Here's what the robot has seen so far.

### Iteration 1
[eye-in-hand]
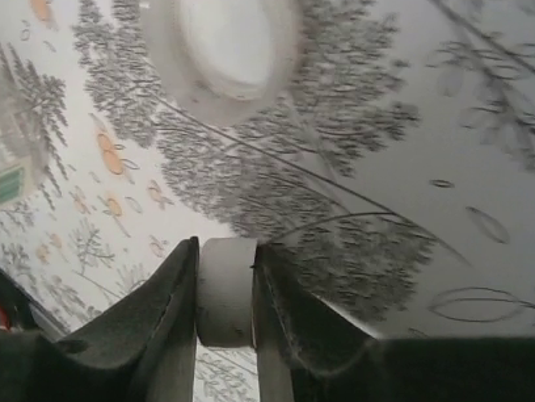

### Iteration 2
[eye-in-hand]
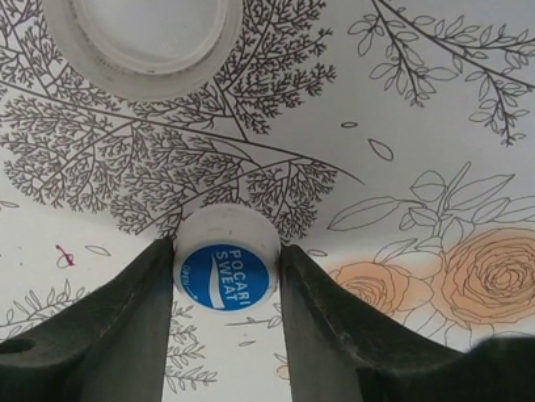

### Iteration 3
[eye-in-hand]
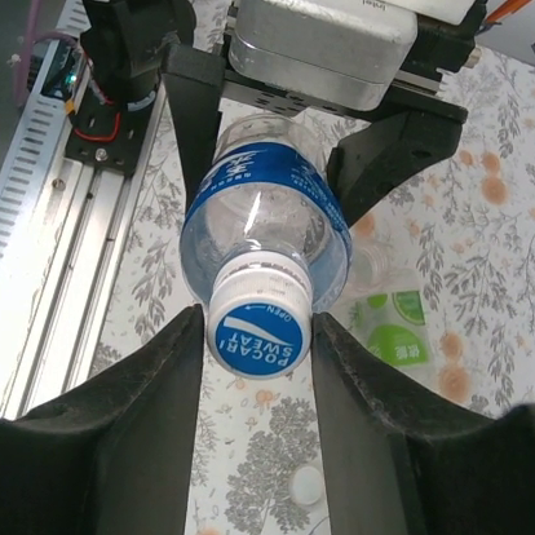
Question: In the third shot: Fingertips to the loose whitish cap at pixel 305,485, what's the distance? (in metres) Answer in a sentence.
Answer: The gap from the gripper tips to the loose whitish cap at pixel 305,485 is around 0.392 metres.


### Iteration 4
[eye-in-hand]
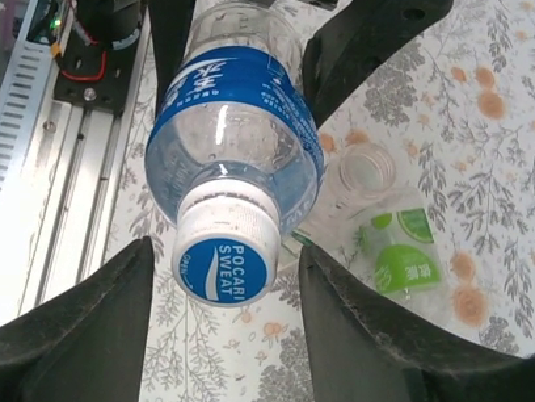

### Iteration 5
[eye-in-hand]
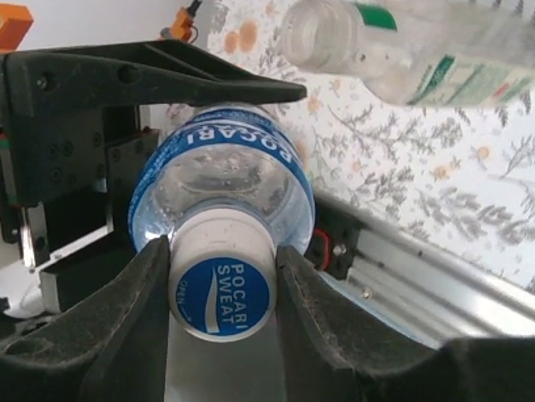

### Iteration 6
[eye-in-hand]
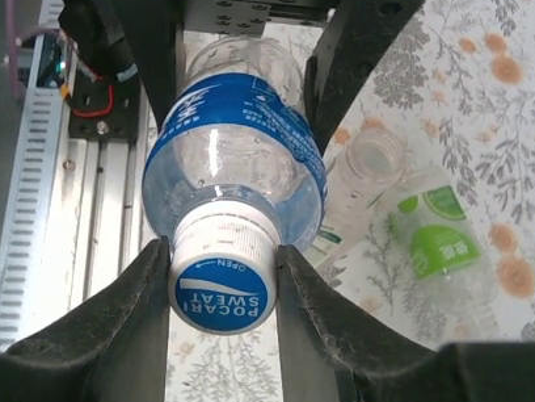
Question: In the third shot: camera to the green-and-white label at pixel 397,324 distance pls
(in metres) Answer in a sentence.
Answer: The distance from the camera to the green-and-white label at pixel 397,324 is 0.497 metres.

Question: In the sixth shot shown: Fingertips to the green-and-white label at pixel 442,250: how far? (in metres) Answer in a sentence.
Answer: Distance from the claw tips to the green-and-white label at pixel 442,250 is estimated at 0.370 metres.

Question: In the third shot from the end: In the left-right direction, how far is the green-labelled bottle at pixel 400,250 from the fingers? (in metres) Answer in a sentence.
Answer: Taken left-right from the claw, the green-labelled bottle at pixel 400,250 is located 0.158 metres to the right.

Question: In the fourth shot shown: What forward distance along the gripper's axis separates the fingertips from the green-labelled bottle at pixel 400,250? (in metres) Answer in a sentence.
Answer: Ignoring sideways offset, the green-labelled bottle at pixel 400,250 is ahead of the fingertips along the gripper's pointing direction by 0.186 metres.

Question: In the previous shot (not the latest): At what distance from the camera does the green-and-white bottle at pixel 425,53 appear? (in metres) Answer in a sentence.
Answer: From the lens, the green-and-white bottle at pixel 425,53 is about 0.296 metres away.

